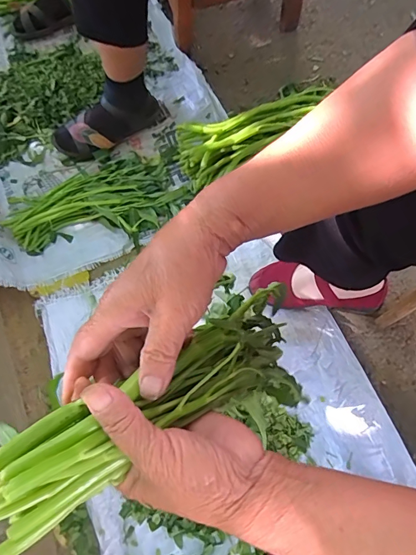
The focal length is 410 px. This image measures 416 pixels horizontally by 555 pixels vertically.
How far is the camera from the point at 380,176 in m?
0.28

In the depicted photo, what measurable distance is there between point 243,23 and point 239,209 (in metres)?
0.97

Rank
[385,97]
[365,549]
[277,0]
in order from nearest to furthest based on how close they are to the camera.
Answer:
[365,549]
[385,97]
[277,0]

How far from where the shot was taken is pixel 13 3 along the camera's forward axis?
42.35 inches

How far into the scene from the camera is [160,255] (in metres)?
0.25

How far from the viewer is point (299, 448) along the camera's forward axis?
0.66 m

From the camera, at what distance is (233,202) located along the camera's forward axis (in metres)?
0.26

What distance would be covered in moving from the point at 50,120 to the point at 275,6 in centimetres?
62.2

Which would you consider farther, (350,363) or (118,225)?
(118,225)

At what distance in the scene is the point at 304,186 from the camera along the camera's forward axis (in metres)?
0.27

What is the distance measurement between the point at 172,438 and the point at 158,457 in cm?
1.4

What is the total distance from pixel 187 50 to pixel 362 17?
44.5 cm

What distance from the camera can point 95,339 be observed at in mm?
265

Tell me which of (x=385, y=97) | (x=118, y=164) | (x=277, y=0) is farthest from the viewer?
(x=277, y=0)

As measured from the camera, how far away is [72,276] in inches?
30.82

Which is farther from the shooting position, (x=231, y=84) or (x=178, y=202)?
(x=231, y=84)

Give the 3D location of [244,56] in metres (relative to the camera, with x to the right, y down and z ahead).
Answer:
(0.088, -0.524, 0.995)

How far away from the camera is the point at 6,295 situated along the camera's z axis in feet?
2.65

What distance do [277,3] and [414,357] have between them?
91.2cm

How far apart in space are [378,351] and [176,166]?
54.5 centimetres

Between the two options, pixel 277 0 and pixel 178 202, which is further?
pixel 277 0

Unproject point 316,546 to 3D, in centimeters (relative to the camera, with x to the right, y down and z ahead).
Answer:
(5.8, 14.5, 21.5)

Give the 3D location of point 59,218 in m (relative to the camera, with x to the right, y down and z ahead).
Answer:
(-0.298, -0.116, 0.833)
